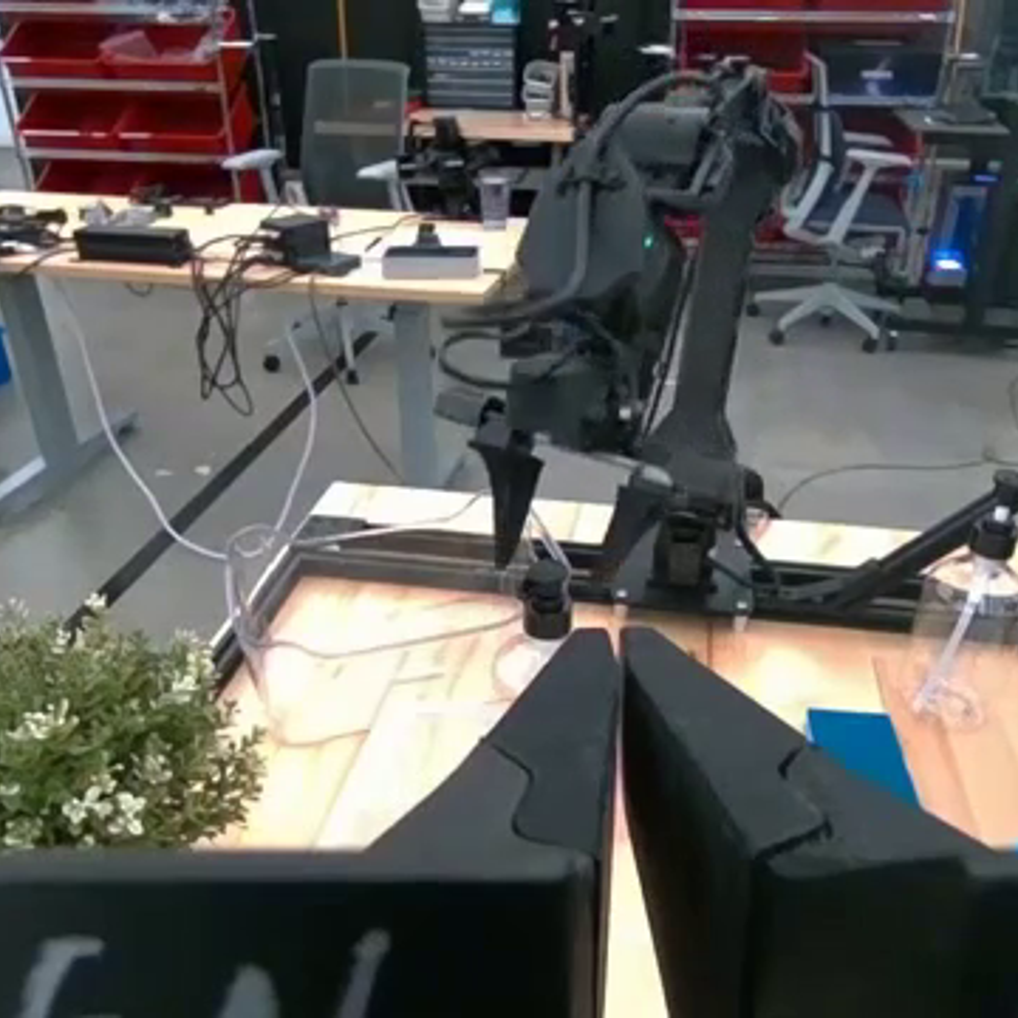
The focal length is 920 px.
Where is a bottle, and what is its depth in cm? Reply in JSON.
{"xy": [971, 617], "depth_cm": 68.5}
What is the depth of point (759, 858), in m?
0.06
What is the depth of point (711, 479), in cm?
75.6
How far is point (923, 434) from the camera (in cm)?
313.1
